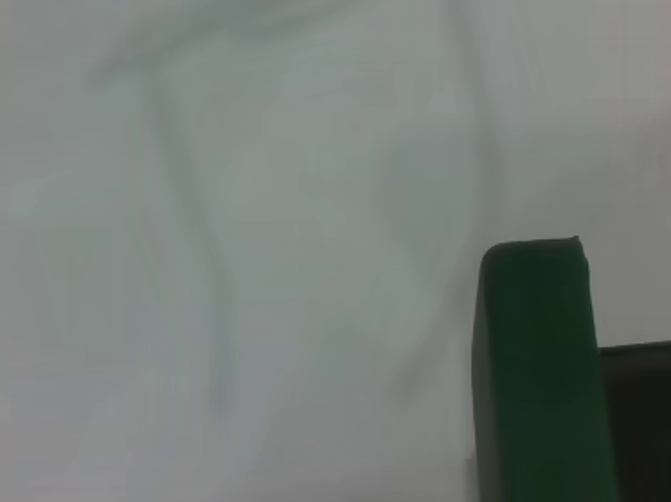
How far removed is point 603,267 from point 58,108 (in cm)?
20.4

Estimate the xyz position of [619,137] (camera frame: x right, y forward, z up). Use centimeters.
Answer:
(7.5, 29.9, 3.0)

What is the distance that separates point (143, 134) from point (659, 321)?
179 mm

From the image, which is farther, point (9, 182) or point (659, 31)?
point (9, 182)

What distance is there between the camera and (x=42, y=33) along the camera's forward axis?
16.14 inches

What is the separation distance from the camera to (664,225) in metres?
0.285

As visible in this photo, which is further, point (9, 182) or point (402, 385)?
point (9, 182)

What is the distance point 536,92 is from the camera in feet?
1.033

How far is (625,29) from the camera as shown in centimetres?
31.3

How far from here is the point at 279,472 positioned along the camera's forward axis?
0.296 m

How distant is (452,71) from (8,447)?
0.178m

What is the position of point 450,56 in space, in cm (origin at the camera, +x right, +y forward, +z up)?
(3.4, 33.2, 5.9)

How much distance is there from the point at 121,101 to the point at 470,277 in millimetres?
149

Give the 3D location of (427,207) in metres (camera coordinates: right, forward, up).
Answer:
(0.026, 0.313, 0.012)

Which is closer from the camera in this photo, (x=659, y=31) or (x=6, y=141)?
(x=659, y=31)

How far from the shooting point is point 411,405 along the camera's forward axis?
29.0 cm

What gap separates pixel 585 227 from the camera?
0.292 m

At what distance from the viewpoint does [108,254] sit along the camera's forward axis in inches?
13.82

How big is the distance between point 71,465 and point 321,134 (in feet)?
0.411

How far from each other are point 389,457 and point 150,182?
0.419ft

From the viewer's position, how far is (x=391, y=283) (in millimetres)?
307
